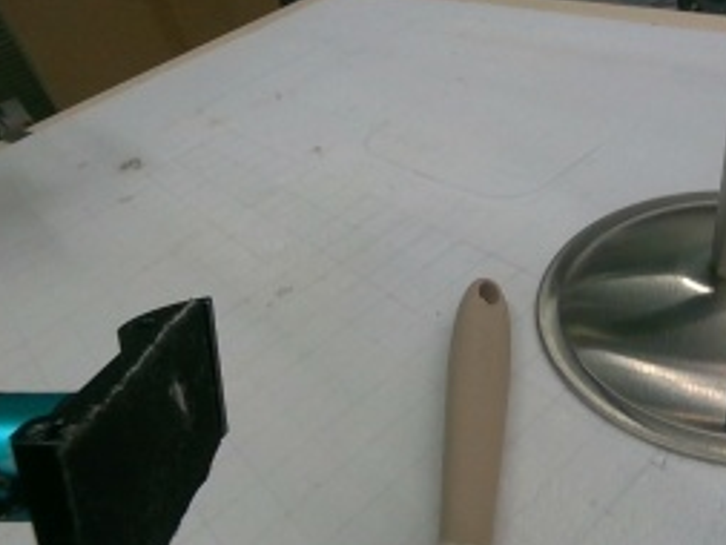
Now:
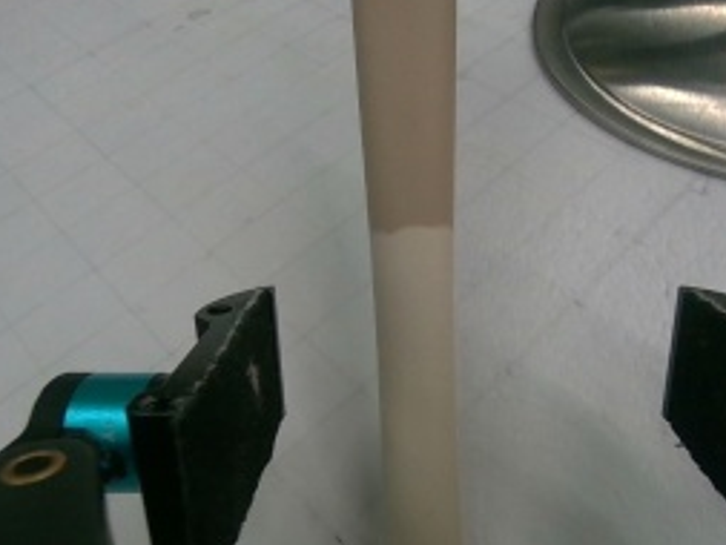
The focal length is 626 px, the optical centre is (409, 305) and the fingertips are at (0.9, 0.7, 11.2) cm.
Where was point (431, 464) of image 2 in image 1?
out of view
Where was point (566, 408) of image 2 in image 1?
out of view
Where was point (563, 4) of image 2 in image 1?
[561, 285]
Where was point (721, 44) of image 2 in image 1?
[680, 316]
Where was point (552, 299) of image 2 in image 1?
out of view
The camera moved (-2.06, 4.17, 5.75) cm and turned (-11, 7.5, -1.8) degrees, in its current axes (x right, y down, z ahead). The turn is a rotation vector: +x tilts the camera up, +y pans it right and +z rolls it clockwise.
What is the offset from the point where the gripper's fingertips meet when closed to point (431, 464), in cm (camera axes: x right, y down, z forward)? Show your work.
Match in image 1: out of view, so can't triangulate
Estimated depth ≈ 11.9 cm
Right of the camera = (x - centre x) × depth / focal length = (431 - 409) × 11.9 / 626 = 0.4 cm
Down from the camera = (y - centre y) × depth / focal length = (464 - 305) × 11.9 / 626 = 3.0 cm
From the fingertips = (right, down, depth) - fingertips = (0.4, 3.0, 11.9) - (0.9, 0.7, 11.2) = (-0.5, 2.3, 0.7) cm
Would the fingertips close on that exact spot? no
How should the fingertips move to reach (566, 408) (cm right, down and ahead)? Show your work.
Match in image 1: out of view, so can't triangulate
Estimated depth ≈ 12.4 cm
Right of the camera = (x - centre x) × depth / focal length = (566 - 409) × 12.4 / 626 = 3.1 cm
Down from the camera = (y - centre y) × depth / focal length = (408 - 305) × 12.4 / 626 = 2.0 cm
From the fingertips = (right, down, depth) - fingertips = (3.1, 2.0, 12.4) - (0.9, 0.7, 11.2) = (2.2, 1.3, 1.2) cm
Would the fingertips close on that exact spot? maybe
